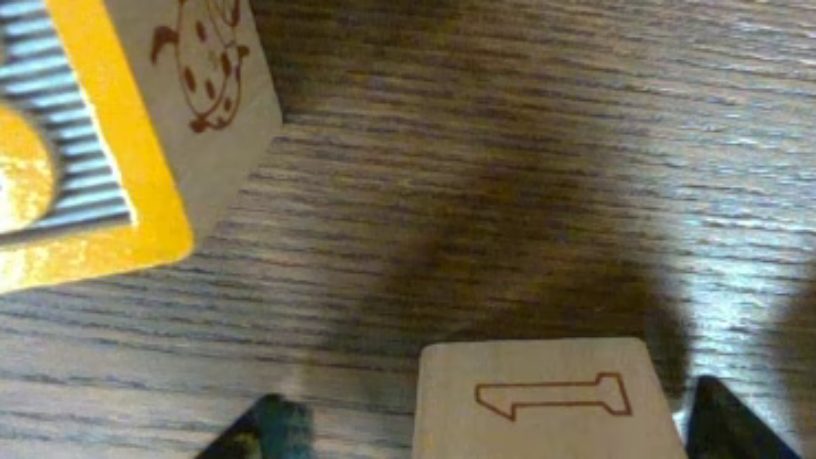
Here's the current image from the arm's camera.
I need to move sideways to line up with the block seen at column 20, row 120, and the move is 3.2 cm to the left.
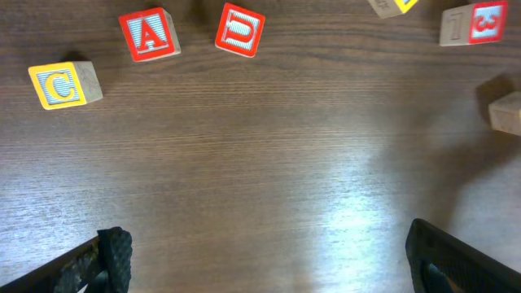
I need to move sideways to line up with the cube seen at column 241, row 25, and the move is 1.3 cm to the left.
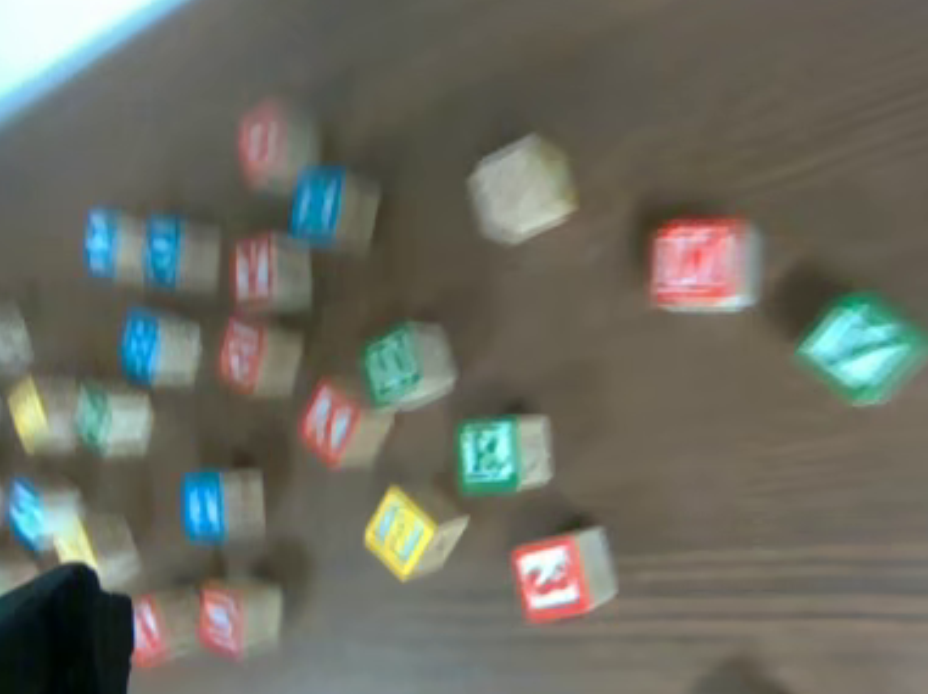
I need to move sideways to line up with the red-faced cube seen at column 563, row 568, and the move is 2.7 cm to the right.
